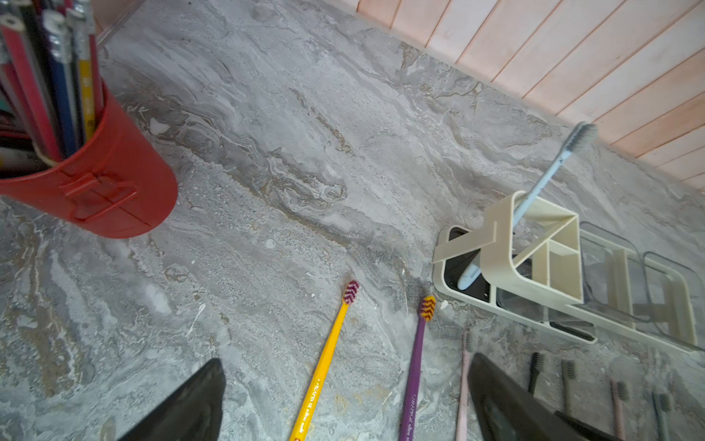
> L/R offset to the purple toothbrush @ (427, 307) from the tips? A rough figure will do.
Right by 9cm.
> How much more must the gripper move forward for its fingers to be level with the purple toothbrush @ (427, 307)? A rough figure will do.
14cm.
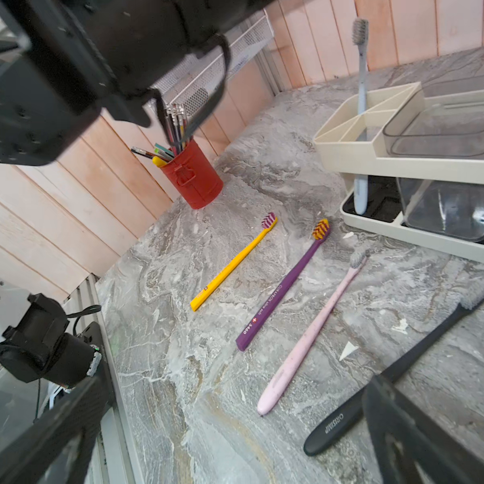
> L/R offset to the black toothbrush @ (341, 420) from the tips? A rough figure will do.
Right by 8cm.
> How much more must the gripper move forward for its fingers to be level with the purple toothbrush @ (322, 229)? A rough figure will do.
25cm.
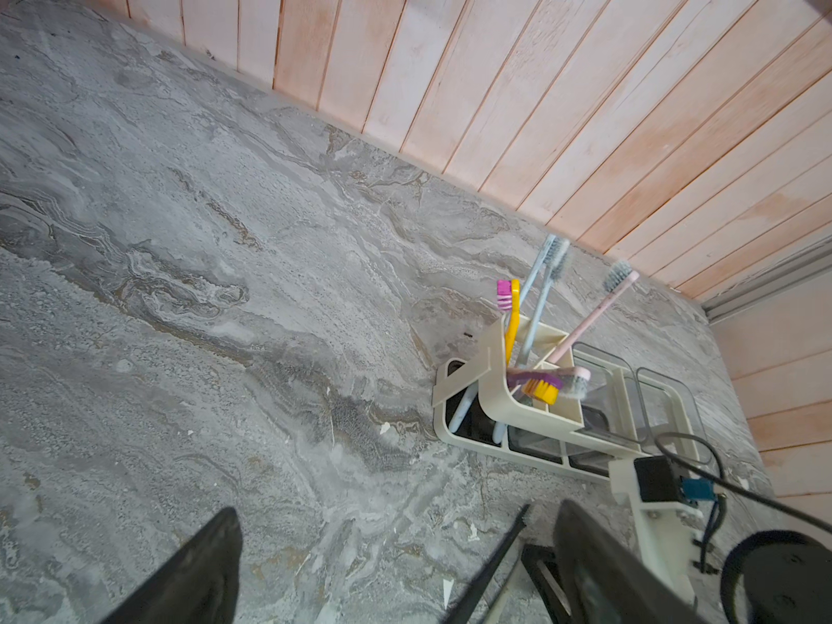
> L/R offset to the black toothbrush @ (467, 603) from the tips? A rough figure will do.
Right by 6cm.
> How much more must the gripper move forward for its fingers to be level with the black toothbrush @ (467, 603)? A rough figure will do.
9cm.
